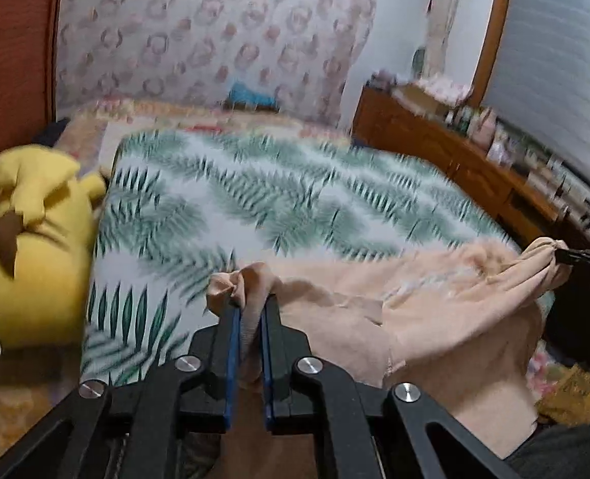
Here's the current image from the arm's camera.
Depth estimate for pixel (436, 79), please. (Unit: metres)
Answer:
1.883 metres
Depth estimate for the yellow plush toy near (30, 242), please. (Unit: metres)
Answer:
0.295 metres
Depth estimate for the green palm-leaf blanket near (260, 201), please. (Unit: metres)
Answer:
0.376 metres
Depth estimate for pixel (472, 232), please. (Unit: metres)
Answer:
0.488 metres
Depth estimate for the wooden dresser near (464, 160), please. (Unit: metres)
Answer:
1.476 metres
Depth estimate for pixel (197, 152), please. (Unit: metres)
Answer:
0.436 metres
